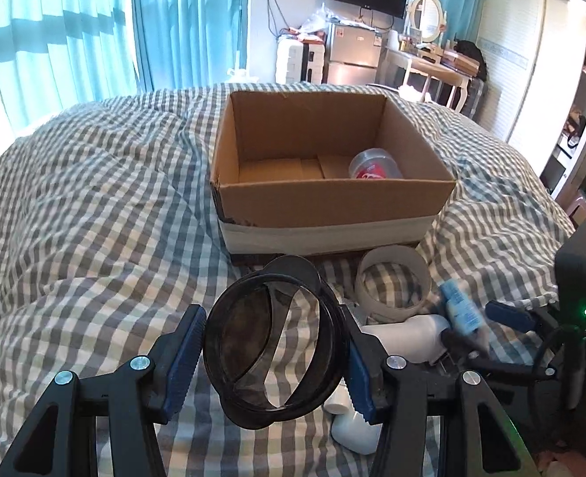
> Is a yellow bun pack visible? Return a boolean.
False
